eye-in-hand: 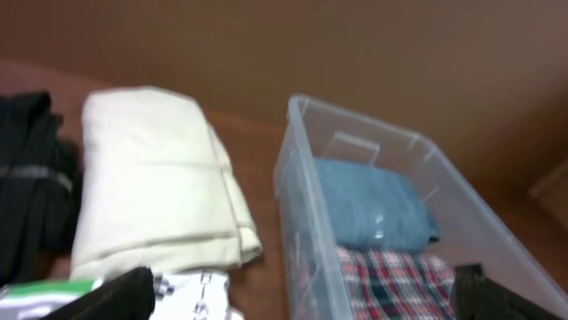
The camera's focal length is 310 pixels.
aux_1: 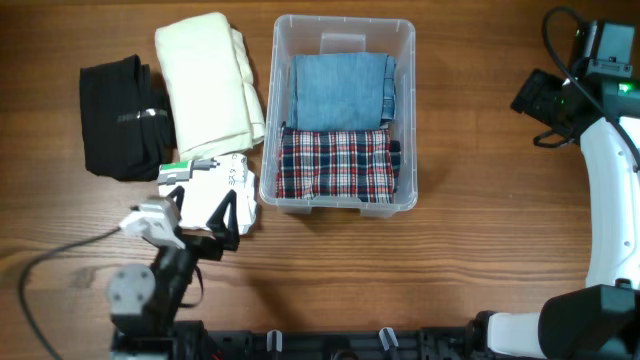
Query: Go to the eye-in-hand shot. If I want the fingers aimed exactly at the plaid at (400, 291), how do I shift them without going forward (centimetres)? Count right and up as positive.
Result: [10.9, -20.4]
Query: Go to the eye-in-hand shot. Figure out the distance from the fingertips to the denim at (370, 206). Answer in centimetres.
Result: 35.0
